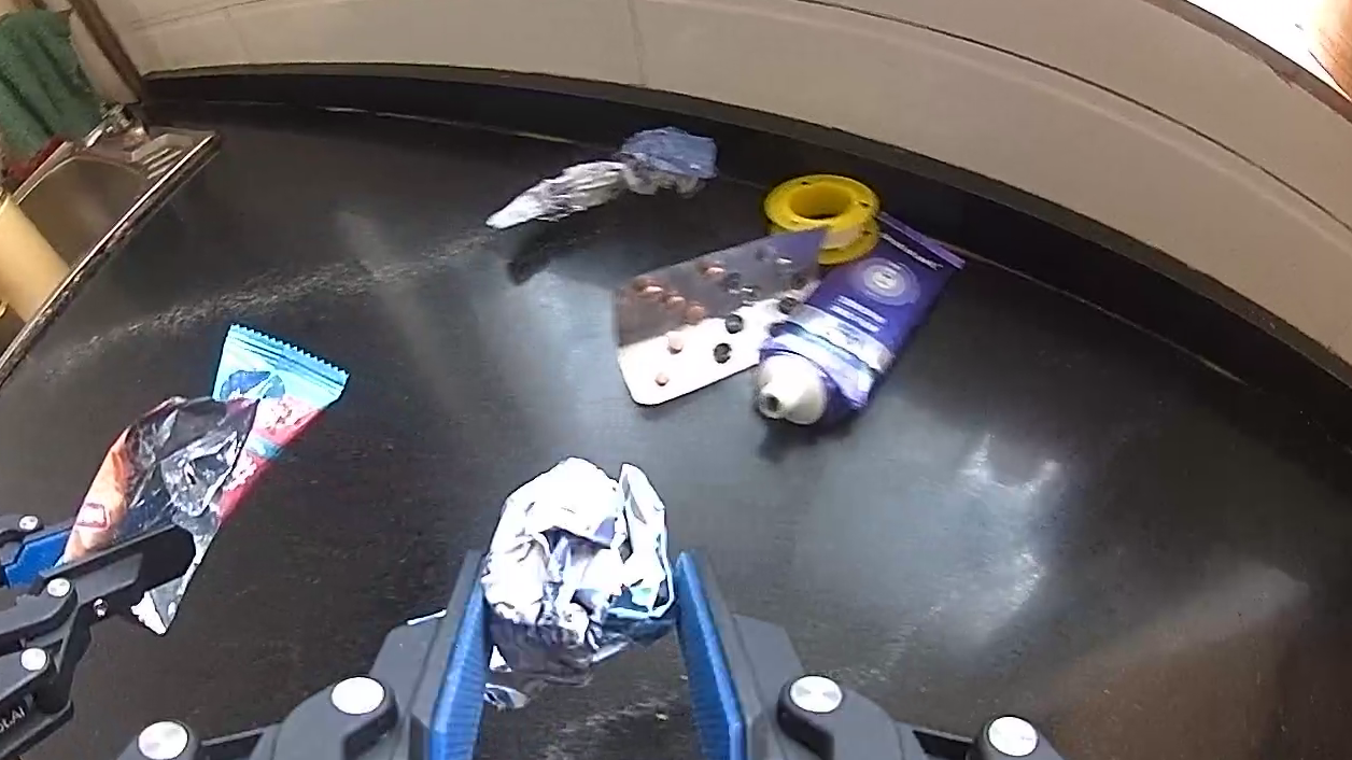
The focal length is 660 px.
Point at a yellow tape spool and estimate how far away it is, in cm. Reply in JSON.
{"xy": [822, 205], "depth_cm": 32.1}
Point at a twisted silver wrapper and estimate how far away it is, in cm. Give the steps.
Pixel: (601, 178)
Opposite edges: (525, 189), (716, 154)
Size in the image = √((716 - 525)² + (189 - 154)²) = 194 px
Physical size ≈ 10.5 cm
Depth = focal length × physical size / size in the image = 660 × 10.5 / 194 = 35.7 cm
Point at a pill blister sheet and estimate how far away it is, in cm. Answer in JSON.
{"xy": [707, 318], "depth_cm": 29.3}
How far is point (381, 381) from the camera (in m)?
0.325
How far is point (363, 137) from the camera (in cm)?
46.9
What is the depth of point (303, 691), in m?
0.244
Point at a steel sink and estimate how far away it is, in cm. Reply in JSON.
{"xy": [92, 195], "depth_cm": 58.2}
